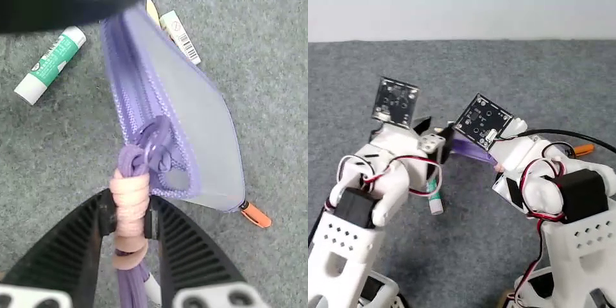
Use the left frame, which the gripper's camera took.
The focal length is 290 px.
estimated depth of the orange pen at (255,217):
33.8 centimetres
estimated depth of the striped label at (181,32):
30.0 centimetres
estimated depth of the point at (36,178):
27.0 centimetres
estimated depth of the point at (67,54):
26.2 centimetres
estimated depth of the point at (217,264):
8.7 centimetres
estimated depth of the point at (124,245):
11.4 centimetres
